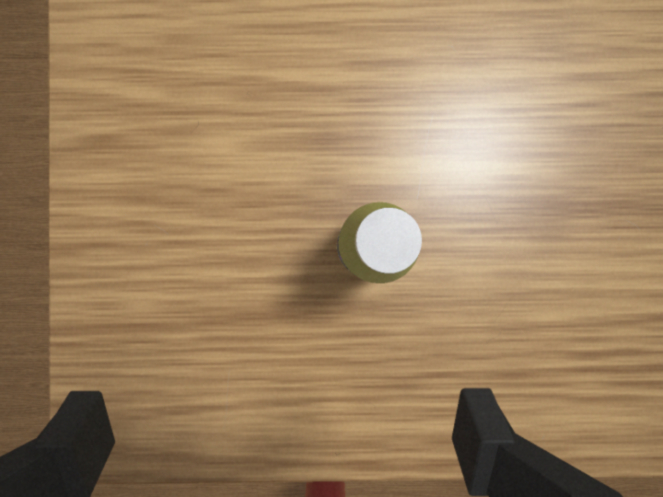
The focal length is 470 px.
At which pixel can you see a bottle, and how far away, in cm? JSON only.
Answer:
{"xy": [379, 242], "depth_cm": 21.7}

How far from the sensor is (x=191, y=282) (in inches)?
13.69

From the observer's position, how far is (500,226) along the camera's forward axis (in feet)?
1.146

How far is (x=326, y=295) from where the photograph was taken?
348 millimetres

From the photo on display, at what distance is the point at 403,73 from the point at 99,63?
22.6 centimetres

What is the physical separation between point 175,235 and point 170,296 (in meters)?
0.046

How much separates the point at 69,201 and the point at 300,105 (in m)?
0.185

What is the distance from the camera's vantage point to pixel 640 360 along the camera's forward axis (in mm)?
348

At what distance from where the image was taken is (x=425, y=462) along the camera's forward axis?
1.137 feet

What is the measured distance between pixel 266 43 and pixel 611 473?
40.7 cm

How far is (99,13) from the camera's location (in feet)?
1.150

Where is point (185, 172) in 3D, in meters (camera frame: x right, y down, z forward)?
(-0.108, -0.056, 0.349)

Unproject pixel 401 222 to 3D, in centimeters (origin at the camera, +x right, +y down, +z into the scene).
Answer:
(3.2, -1.2, 21.7)

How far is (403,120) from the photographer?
350 mm

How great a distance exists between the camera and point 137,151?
34.9 cm
